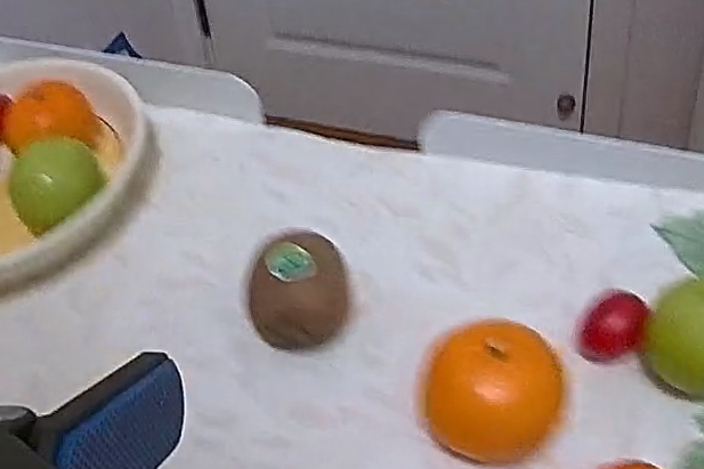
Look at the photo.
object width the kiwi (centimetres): 4.7
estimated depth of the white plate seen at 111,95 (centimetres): 51.2
